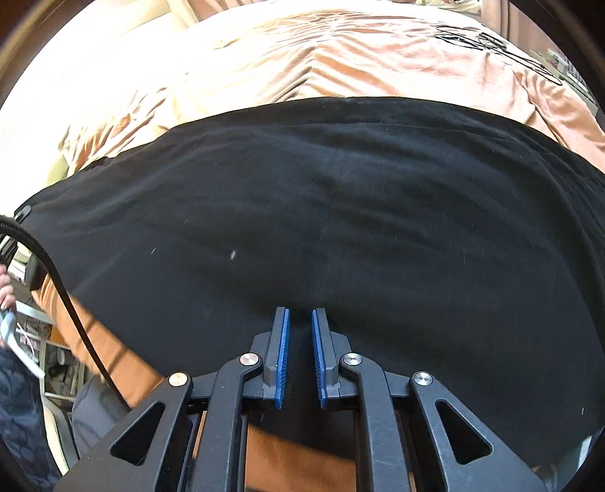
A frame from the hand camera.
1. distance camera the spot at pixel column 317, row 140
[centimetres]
Around 19 cm
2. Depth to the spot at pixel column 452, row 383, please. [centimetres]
Around 10 cm
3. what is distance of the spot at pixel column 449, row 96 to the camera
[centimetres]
Around 21 cm
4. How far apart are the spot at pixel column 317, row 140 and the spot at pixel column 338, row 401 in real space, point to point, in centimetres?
Around 19 cm
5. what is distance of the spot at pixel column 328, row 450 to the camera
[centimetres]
Around 10 cm
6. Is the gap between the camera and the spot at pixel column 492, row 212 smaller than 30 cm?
Yes
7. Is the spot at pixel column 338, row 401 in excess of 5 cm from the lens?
Yes
